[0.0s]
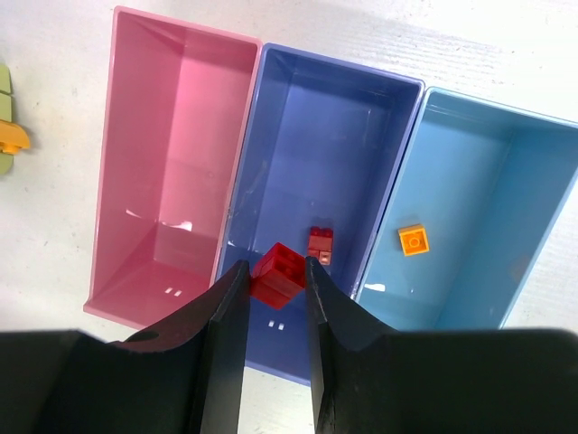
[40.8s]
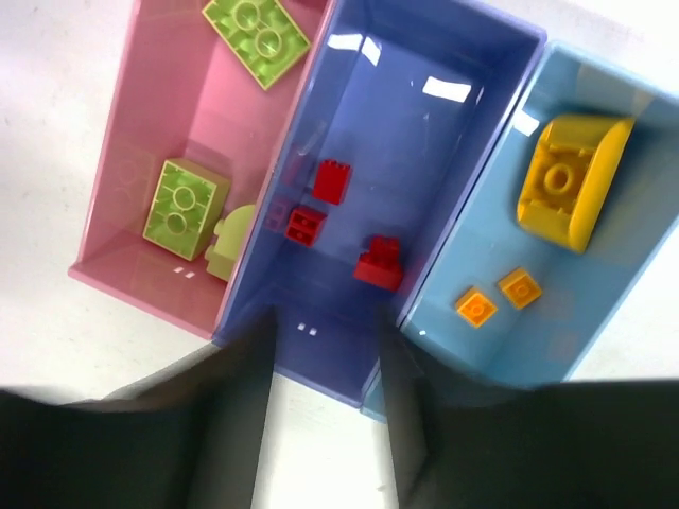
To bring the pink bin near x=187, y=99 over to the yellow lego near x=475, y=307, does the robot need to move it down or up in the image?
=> down
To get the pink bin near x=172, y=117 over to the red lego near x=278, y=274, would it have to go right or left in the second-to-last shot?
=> right
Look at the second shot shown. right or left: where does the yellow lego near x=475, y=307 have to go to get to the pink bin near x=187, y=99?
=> left
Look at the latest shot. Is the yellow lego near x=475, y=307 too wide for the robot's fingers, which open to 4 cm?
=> No
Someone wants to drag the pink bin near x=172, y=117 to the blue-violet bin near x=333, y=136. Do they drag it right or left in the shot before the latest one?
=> right
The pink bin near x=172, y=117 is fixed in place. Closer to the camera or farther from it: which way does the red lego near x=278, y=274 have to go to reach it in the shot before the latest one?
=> farther
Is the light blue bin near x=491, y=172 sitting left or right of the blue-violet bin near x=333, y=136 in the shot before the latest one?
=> right
